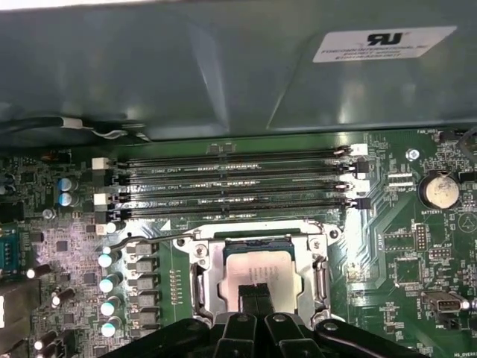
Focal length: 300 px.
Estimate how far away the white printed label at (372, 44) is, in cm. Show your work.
Physical size ≈ 3.0 cm
Edges: (319, 47), (439, 41)
Size in the image = sqrt((439 - 319)^2 + (47 - 41)^2) = 120 px
Depth = focal length * physical size / size in the image = 300 * 3.0 / 120 = 7.5 cm
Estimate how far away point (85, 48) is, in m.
0.073
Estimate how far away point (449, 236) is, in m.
0.183
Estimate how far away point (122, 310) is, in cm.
18.2
